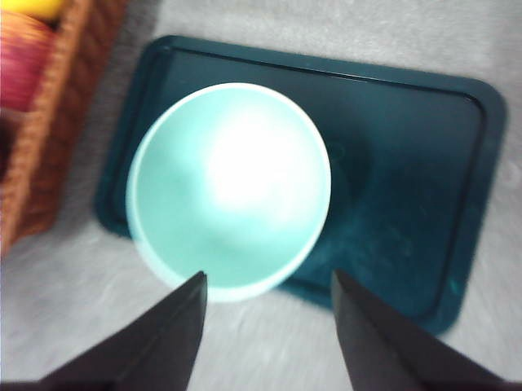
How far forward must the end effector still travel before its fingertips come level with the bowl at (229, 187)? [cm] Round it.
roughly 14 centimeters

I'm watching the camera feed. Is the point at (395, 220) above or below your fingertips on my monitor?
above

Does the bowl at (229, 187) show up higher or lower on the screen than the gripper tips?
higher

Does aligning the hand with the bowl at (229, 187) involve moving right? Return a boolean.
false

